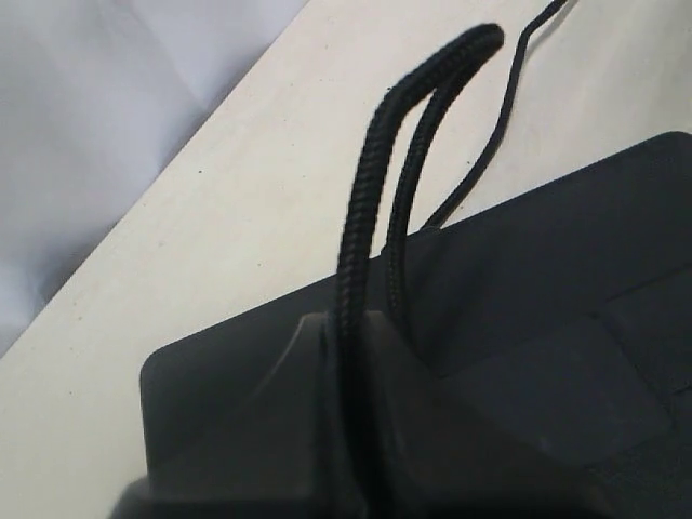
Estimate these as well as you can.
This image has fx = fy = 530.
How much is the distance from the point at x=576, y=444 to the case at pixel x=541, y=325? 0.04 m.
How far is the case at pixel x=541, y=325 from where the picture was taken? 0.20 m.
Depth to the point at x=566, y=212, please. 0.22 m.
